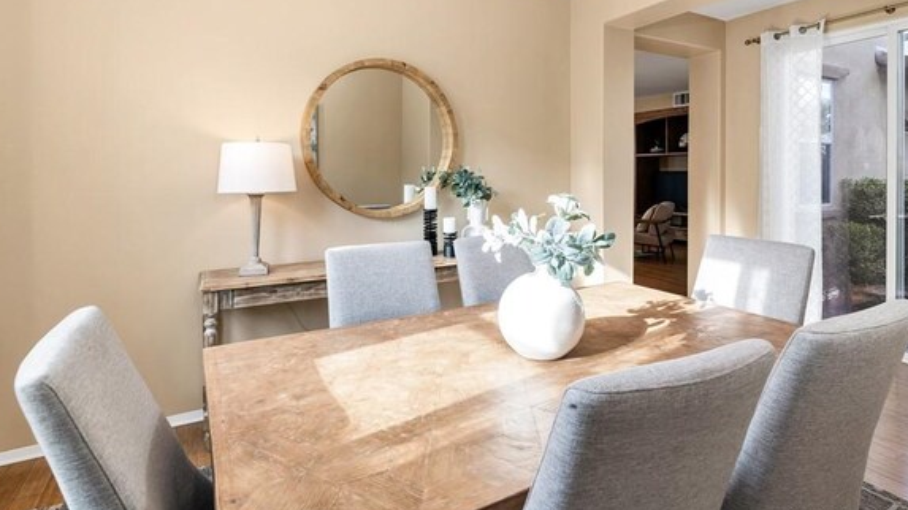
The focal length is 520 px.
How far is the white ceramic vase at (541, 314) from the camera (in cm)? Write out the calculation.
Edge pixels: (539, 269), (539, 361)
Real size ~ 25.9 cm
Apparent size = 361 - 269 = 92 px
Distance = focal length * real size / apparent size = 520 * 25.9 / 92 = 146.4 cm
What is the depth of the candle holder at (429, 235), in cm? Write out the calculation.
Edge pixels: (431, 209), (432, 255)
Real size ~ 27.2 cm
Apparent size = sqrt((432 - 431)**2 + (255 - 209)**2) = 46 px
Distance = focal length * real size / apparent size = 520 * 27.2 / 46 = 307.5 cm
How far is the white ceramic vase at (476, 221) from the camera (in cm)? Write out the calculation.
Edge pixels: (479, 200), (473, 236)
Real size ~ 21.5 cm
Apparent size = sqrt((479 - 473)**2 + (236 - 200)**2) = 36 px
Distance = focal length * real size / apparent size = 520 * 21.5 / 36 = 310.6 cm
